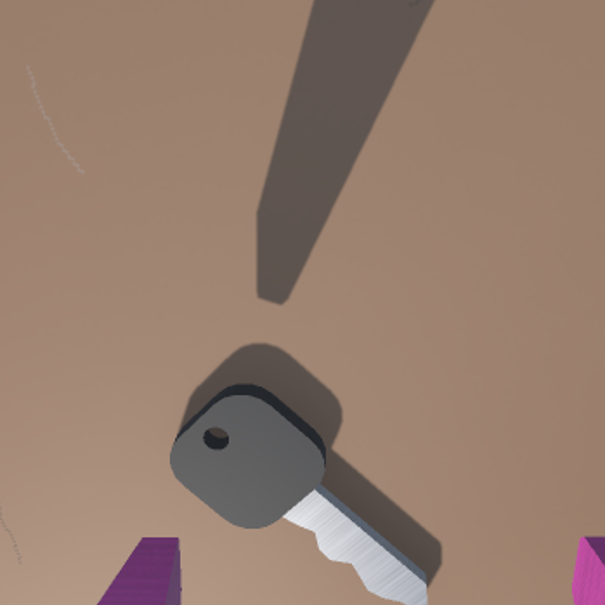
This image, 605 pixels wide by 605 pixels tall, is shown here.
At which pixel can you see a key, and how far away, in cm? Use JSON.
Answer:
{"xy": [283, 484], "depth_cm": 13.0}

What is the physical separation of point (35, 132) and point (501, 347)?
0.072 m

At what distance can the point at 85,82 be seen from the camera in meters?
0.111

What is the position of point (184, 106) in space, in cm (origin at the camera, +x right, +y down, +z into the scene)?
(-1.6, -2.6, 11.1)

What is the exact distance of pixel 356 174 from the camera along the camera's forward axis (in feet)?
0.370

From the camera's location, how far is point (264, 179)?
114 millimetres

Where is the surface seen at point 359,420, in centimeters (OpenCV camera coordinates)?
(0.9, 1.8, 12.8)

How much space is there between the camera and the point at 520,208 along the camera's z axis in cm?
11.3

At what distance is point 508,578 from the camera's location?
0.449 feet

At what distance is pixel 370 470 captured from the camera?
0.131 metres

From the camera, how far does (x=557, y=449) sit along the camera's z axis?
127 millimetres

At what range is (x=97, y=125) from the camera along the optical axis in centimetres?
11.3
